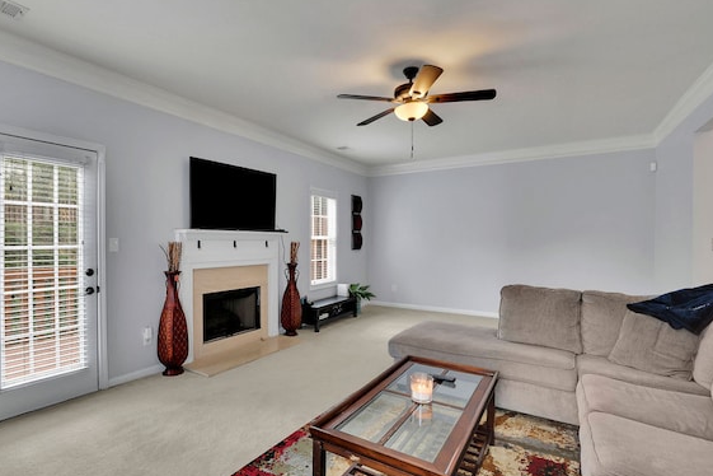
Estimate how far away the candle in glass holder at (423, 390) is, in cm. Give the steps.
Opposite edges: (421, 372), (421, 404)
Actual size ≈ 17.0 cm
Size in the image = 404 - 372 = 32 px
Focal length ≈ 370 px
Distance from the camera = focal length × actual size / size in the image = 370 × 17.0 / 32 = 196.6 cm
